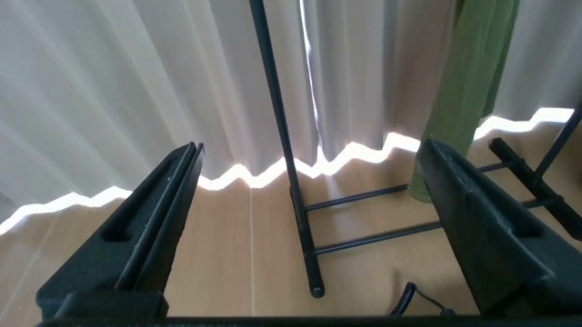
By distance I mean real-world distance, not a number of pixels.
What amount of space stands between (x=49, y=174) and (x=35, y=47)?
482mm

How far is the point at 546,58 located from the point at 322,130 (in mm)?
673

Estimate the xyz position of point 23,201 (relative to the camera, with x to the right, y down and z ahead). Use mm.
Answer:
(-964, 142, 1064)

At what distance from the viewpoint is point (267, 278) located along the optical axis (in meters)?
0.852

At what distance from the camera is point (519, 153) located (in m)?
0.979

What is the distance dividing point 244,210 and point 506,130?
3.171 feet

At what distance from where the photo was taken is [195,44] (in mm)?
710

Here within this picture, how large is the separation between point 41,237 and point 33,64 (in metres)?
0.709

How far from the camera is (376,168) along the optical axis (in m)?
1.046

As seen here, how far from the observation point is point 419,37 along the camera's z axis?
0.769 metres

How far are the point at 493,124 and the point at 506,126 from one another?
0.145 ft

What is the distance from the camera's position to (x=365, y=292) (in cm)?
78.9

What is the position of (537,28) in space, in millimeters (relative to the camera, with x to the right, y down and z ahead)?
(663, -356, 780)

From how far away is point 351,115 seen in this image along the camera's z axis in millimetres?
949

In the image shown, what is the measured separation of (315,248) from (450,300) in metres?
0.375

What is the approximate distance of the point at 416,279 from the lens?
0.793 m

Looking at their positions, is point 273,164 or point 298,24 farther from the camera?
point 273,164

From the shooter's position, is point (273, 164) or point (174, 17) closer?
point (174, 17)

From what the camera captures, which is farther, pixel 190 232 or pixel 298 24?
pixel 190 232

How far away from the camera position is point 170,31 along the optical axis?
27.15 inches

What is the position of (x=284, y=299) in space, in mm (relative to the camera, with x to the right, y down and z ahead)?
(-12, 376, 809)
